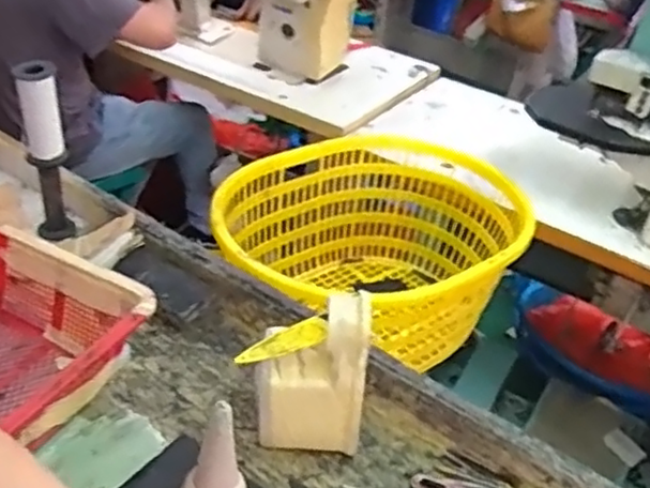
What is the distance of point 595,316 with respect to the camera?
193.0cm

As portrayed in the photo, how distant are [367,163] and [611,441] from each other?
93.7cm

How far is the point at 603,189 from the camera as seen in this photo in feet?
4.96

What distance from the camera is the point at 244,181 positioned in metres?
1.34

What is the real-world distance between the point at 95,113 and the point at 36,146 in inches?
30.71

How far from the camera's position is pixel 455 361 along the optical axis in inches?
74.46

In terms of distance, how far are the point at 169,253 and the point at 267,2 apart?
983 mm

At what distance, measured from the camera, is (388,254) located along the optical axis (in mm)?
1637

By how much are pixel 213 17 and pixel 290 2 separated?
44.8 centimetres

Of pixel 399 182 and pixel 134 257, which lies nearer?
pixel 134 257

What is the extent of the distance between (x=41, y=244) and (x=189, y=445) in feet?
1.11

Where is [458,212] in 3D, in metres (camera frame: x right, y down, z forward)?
(0.294, -0.069, 1.558)

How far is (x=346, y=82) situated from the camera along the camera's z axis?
1945 mm

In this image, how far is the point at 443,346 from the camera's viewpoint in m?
1.37

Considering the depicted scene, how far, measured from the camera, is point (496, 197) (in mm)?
1482

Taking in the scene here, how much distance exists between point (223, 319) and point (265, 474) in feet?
0.90

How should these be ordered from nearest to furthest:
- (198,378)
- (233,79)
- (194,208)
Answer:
1. (198,378)
2. (233,79)
3. (194,208)

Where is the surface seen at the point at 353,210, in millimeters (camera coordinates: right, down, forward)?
(64, -75, 1583)

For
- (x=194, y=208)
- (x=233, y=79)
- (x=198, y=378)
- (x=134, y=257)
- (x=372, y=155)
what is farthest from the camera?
(x=194, y=208)

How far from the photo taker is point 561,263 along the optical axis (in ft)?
6.00

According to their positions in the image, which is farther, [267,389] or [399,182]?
[399,182]

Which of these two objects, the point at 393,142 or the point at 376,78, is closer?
the point at 393,142

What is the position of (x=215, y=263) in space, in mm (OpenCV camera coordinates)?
(-165, 30, 1073)
